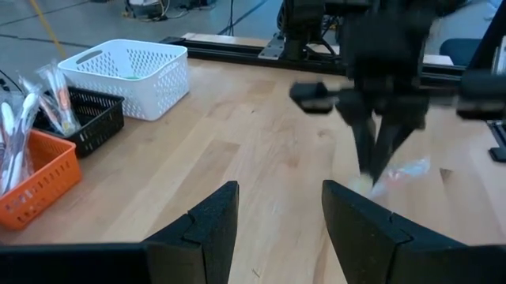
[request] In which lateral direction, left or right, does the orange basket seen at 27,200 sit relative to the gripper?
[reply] I'd say left.
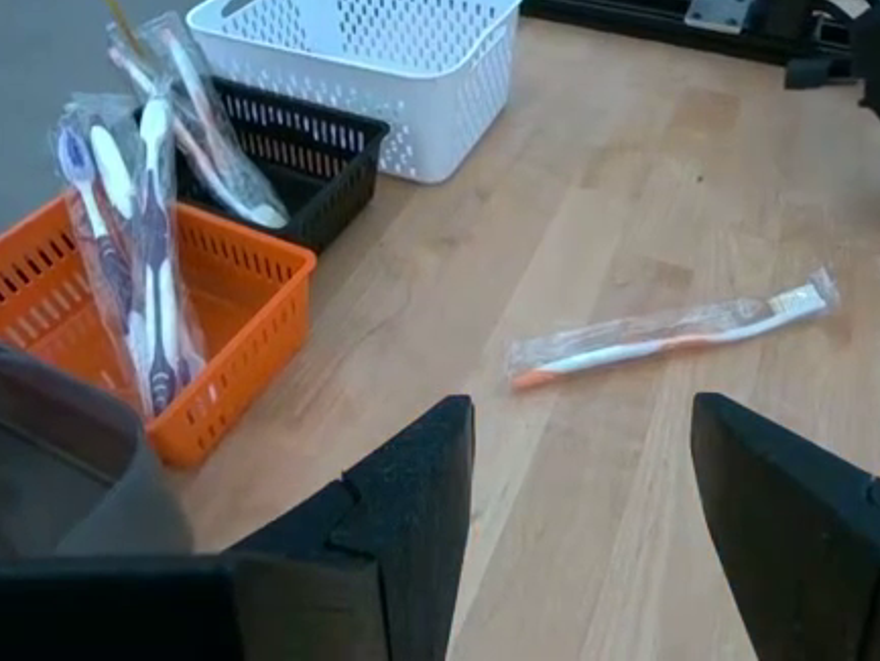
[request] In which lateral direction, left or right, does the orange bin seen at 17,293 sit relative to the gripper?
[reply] I'd say left.
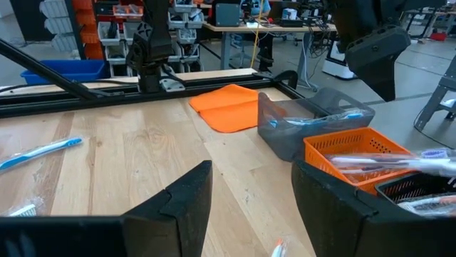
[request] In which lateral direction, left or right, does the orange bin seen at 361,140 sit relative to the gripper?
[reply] I'd say right.
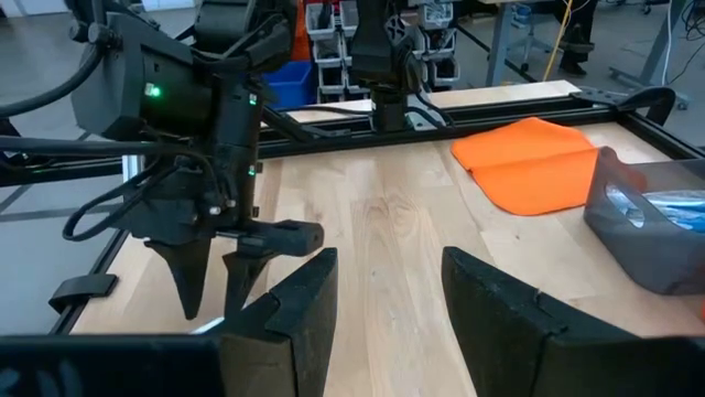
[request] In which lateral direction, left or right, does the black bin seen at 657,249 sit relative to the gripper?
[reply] I'd say right.
